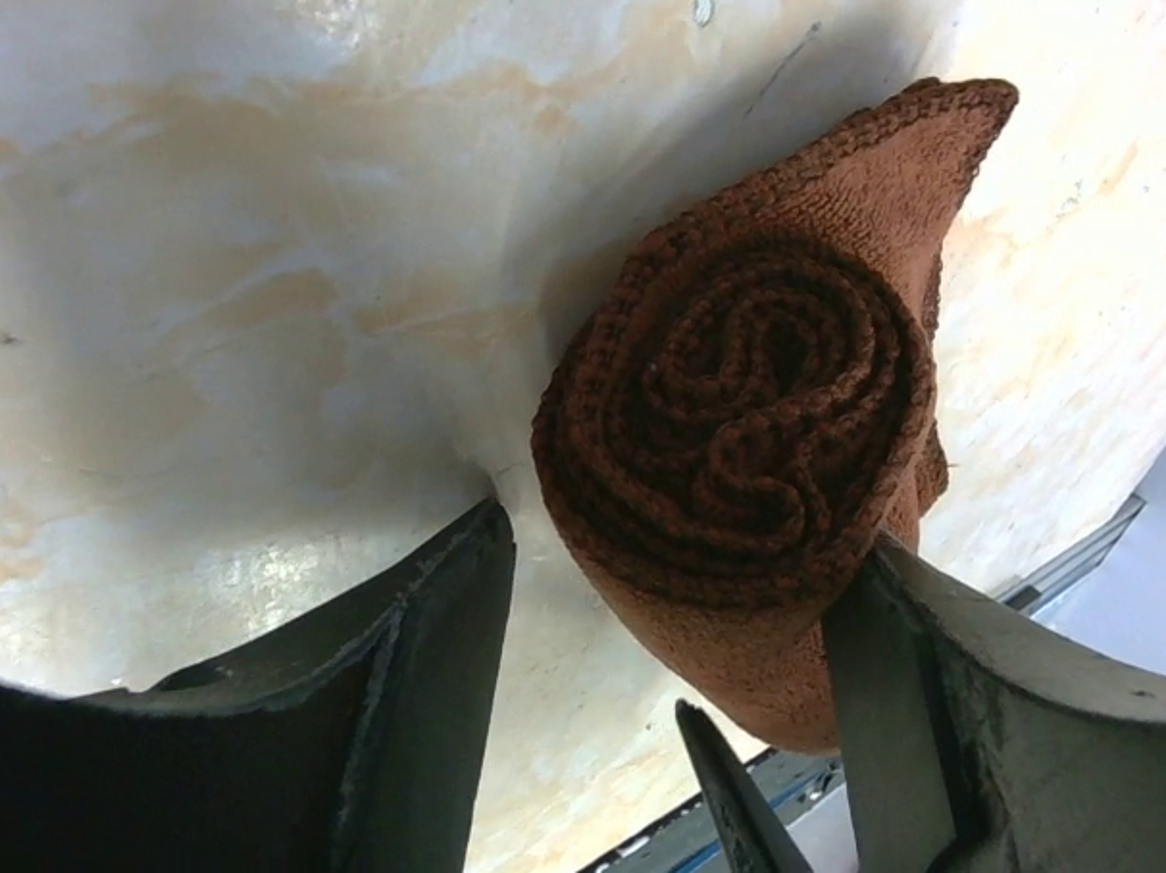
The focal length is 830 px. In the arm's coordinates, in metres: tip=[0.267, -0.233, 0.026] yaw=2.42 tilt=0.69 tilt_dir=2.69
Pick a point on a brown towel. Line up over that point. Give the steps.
Brown towel: at (737, 439)
Going straight down, the gripper lands at: (658, 519)
Offset right in the image: about 0.003 m
Offset up in the image: about 0.027 m
Image right, in the arm's axes = (cos(yaw), sin(yaw)) = (cos(2.42), sin(2.42)) = (-0.751, 0.661)
Image up, in the arm's axes = (-sin(yaw), cos(yaw)) = (-0.661, -0.751)
Move = offset right * image right + offset up * image up = 0.003 * (-0.751, 0.661) + 0.027 * (-0.661, -0.751) = (-0.020, -0.018) m
Goal = tip + move = (0.267, -0.233) + (-0.020, -0.018) = (0.247, -0.251) m
Distance to move = sqrt((-0.020)^2 + (-0.018)^2) = 0.027 m
Lined up before the move (within 0.02 m)? 0.027 >= 0.02, so no
